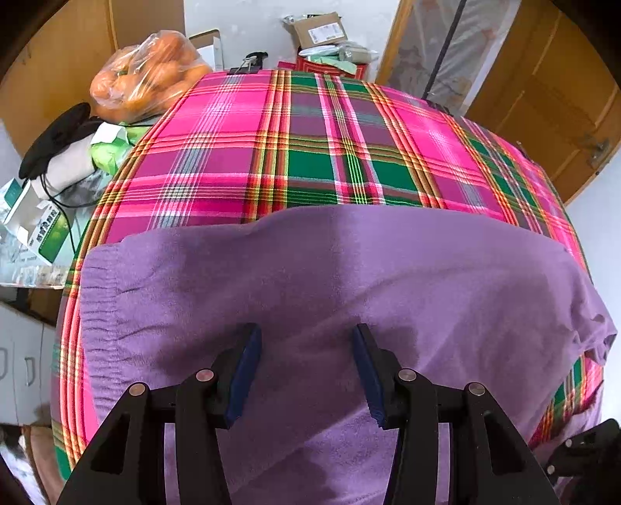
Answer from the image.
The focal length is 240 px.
Tell me the distance from the viewpoint to the point at column 426, row 323. A rough figure will do. Answer in a sentence.
The picture puts the point at column 426, row 323 at a depth of 12 cm.
Less than 30 cm between the lens and the point at column 391, row 336? True or false?
true
What's the depth to the point at column 157, row 149? A rough figure will do. Answer in a sentence.
Measured from the camera, the point at column 157, row 149 is 18 cm away.
At what distance from the camera does the point at column 253, row 73 appear? A rough figure will do. Answer in a sentence.
Seen from the camera, the point at column 253, row 73 lies at a depth of 28 cm.
